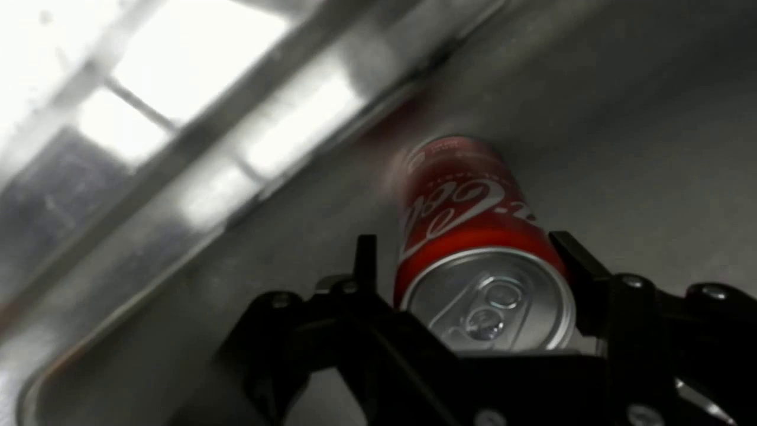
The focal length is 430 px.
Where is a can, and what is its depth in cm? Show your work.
Pixel: (468, 207)
Edges: (403, 244), (551, 244)
Span in the image = 551 - 403 = 148 px
True span: about 4.7 cm
Depth = focal length * true span / span in the image = 430 * 4.7 / 148 = 13.7 cm
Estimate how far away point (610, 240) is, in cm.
24.1
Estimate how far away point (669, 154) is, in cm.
21.7
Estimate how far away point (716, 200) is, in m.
0.227
